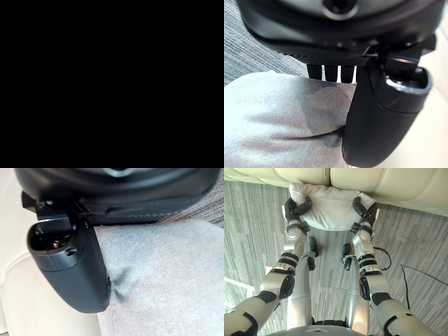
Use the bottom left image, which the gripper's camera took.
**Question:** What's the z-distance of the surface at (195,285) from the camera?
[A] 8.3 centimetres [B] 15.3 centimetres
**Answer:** [A] 8.3 centimetres

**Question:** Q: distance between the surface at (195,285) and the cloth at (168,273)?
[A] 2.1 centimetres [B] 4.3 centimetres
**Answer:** [A] 2.1 centimetres

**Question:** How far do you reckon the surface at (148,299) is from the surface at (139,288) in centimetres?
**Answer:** 1.2 centimetres.

